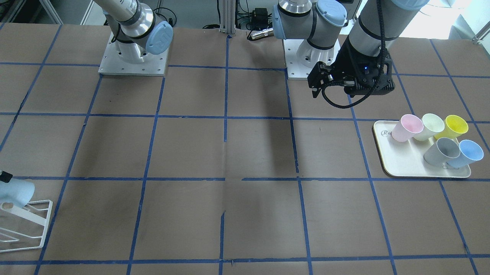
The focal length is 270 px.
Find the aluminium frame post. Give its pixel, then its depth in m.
(227, 7), 1.091 m
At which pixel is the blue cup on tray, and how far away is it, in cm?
(470, 152), 88.1 cm
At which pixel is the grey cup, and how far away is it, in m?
(445, 149), 0.887 m
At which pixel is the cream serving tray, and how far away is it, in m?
(405, 159), 0.916 m
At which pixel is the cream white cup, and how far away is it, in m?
(433, 124), 0.932 m
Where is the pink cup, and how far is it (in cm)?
(409, 125), 93.3 cm
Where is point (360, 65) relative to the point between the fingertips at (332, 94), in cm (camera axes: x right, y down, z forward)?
-0.1, -2.4, -16.2
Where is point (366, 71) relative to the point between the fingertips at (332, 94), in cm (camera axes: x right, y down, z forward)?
0.8, -1.3, -16.5
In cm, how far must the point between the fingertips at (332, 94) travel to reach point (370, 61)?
17.3
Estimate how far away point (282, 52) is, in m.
1.143
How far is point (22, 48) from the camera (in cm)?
109.5
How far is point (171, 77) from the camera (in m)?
1.048
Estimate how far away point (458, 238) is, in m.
0.796
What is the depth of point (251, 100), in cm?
101.7
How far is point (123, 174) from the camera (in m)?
0.842
